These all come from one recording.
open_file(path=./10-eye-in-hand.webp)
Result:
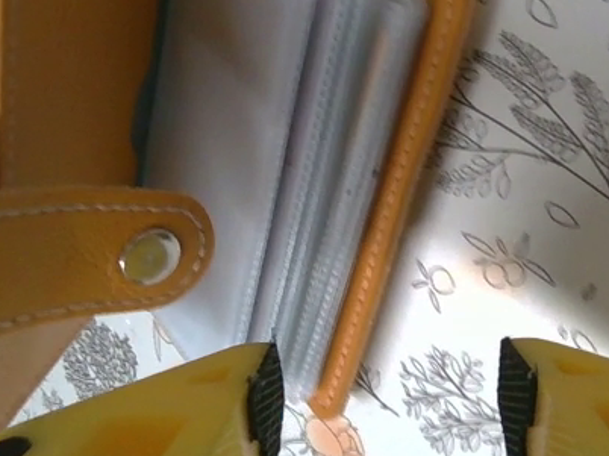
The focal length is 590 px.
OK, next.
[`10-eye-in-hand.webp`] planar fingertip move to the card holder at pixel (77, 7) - left: 53 mm, up: 50 mm
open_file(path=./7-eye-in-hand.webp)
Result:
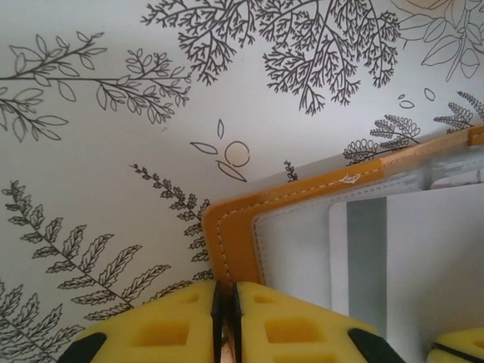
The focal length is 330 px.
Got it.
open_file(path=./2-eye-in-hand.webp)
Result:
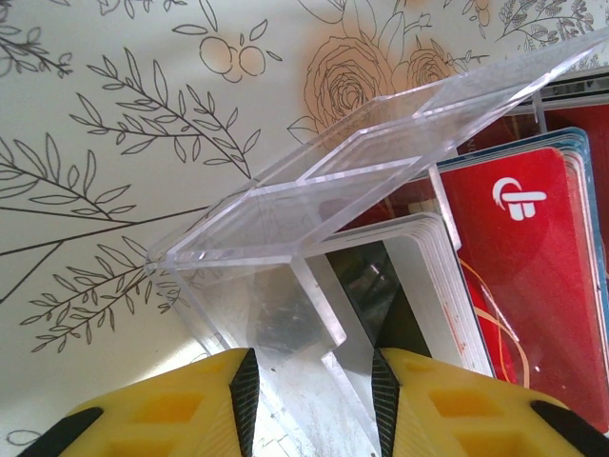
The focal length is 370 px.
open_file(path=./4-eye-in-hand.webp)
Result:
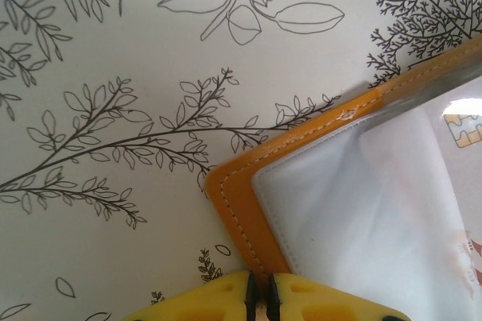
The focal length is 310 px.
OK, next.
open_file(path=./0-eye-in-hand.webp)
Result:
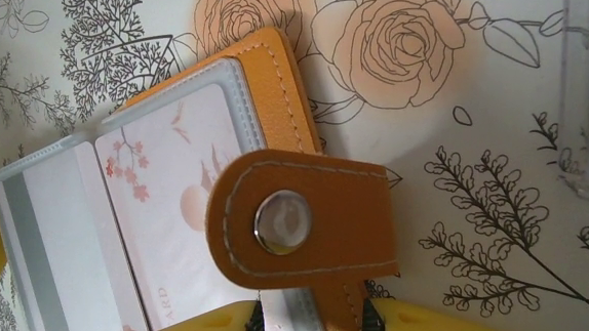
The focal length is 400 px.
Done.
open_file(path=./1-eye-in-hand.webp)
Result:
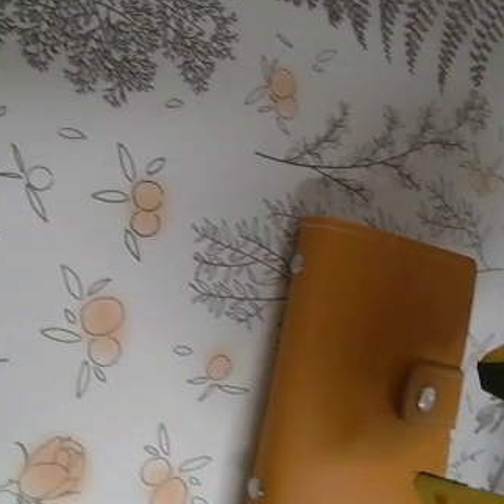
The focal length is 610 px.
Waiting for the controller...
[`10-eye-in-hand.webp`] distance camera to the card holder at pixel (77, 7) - 100 mm
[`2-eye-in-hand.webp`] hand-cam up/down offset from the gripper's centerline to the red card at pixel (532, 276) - up: 24 mm
